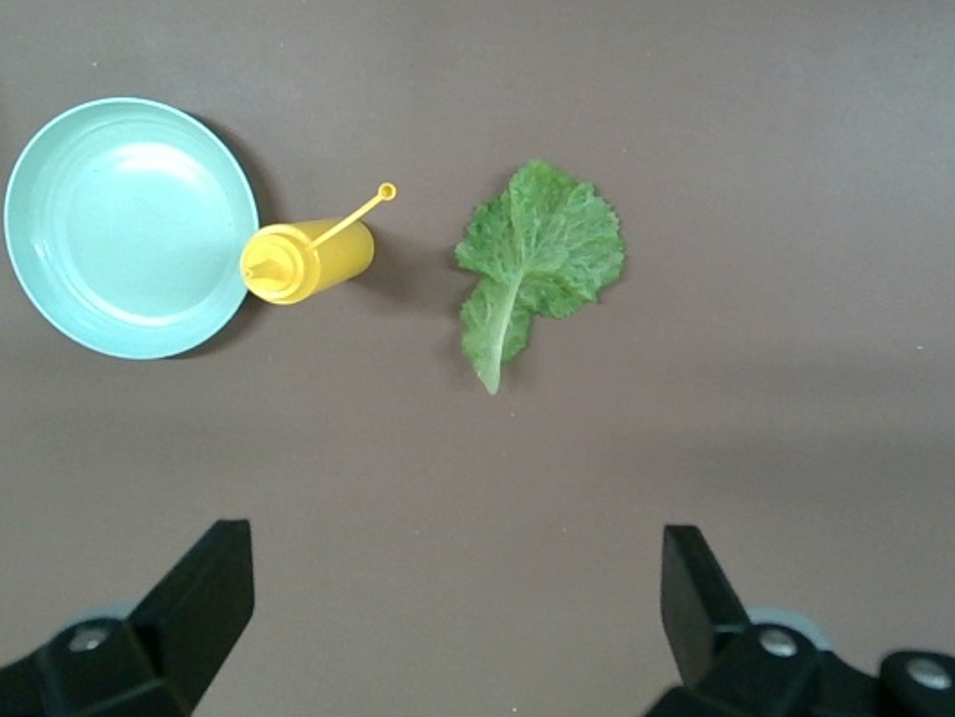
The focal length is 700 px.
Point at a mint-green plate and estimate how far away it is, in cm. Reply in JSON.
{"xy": [130, 210], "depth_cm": 54.4}
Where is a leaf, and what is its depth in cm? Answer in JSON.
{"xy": [544, 246], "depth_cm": 52.6}
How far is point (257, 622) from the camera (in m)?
0.595
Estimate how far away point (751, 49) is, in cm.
51.9
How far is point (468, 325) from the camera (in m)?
0.536
